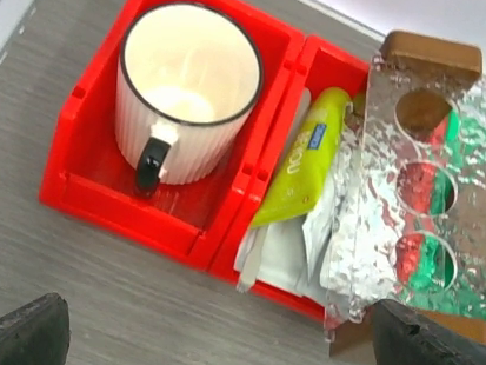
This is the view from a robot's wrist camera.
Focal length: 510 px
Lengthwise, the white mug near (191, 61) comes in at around 118 millimetres.
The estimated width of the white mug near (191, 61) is 84 millimetres.
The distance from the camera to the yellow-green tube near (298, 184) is 310 millimetres.
